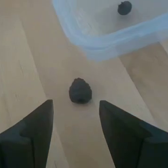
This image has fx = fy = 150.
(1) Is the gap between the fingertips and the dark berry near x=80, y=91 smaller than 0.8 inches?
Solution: No.
